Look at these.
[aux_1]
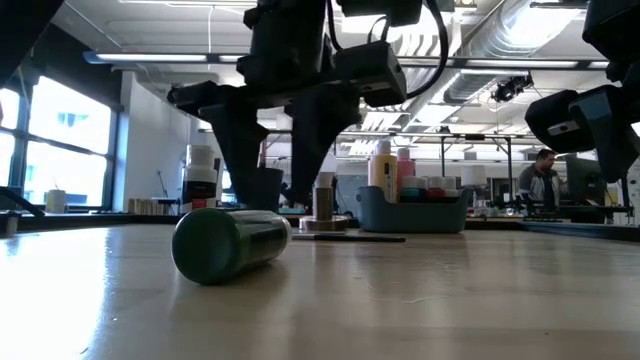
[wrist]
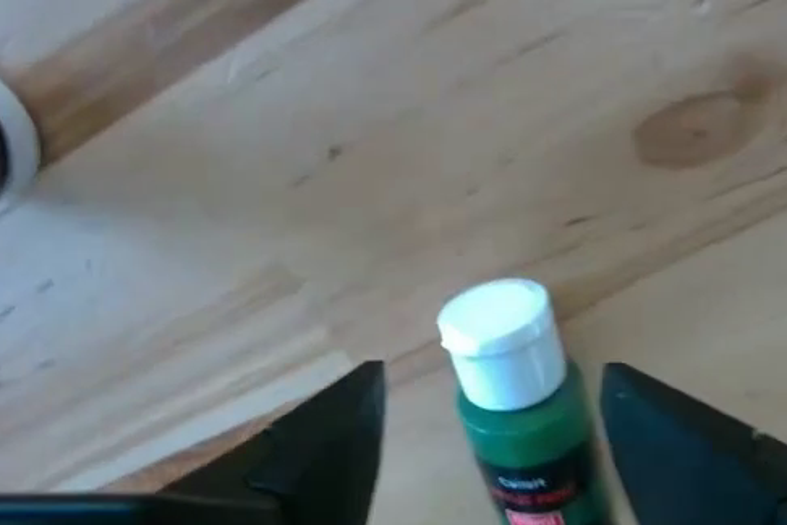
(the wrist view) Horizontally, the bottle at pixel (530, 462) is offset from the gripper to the right.
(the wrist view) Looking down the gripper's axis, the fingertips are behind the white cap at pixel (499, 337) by 1.1 cm.
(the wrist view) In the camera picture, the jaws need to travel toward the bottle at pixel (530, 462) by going down.
